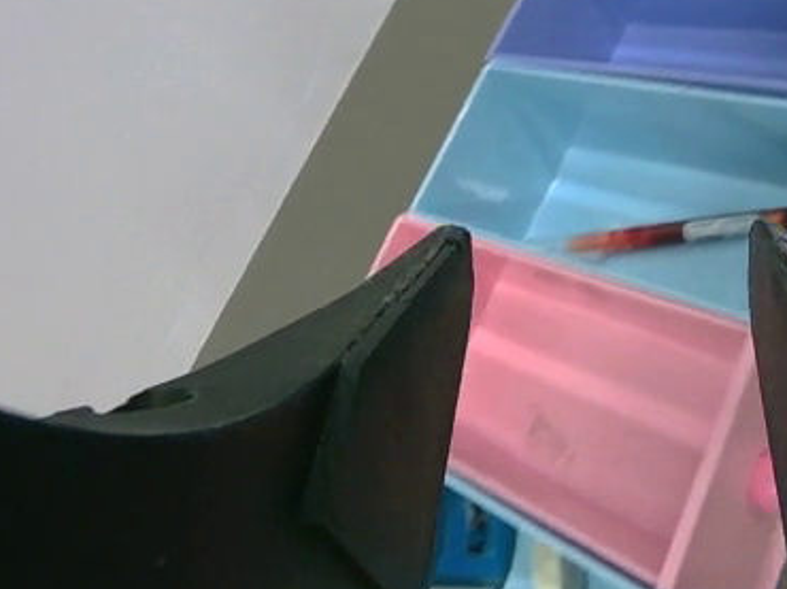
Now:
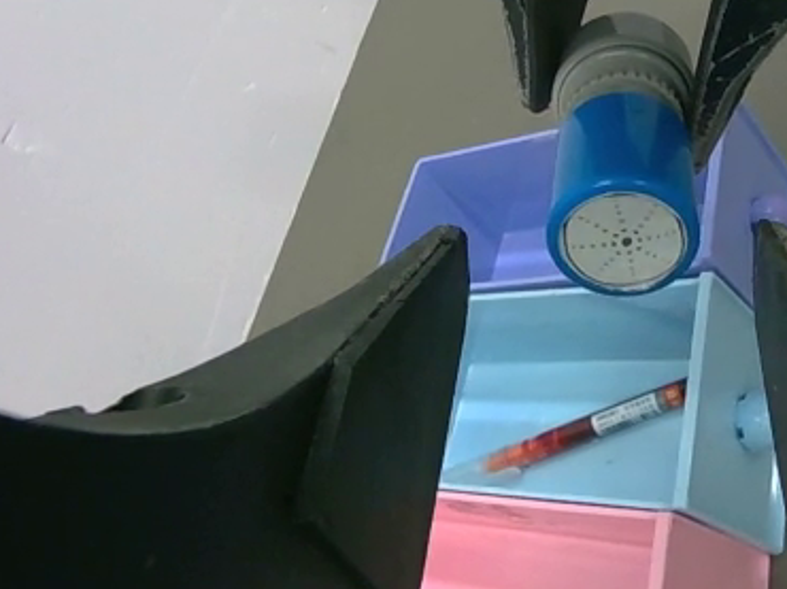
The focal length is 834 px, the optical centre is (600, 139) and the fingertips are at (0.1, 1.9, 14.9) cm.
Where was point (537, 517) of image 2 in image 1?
[617, 303]
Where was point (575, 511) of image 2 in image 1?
[657, 305]
